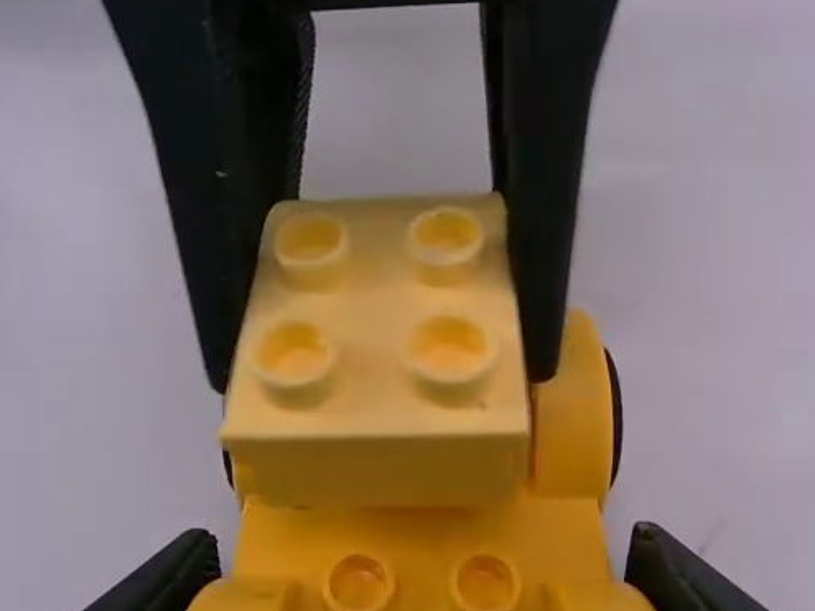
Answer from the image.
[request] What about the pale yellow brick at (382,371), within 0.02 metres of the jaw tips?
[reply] no
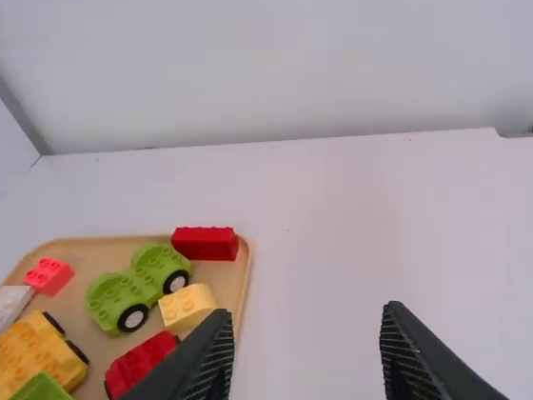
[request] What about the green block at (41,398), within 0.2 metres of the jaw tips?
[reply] no
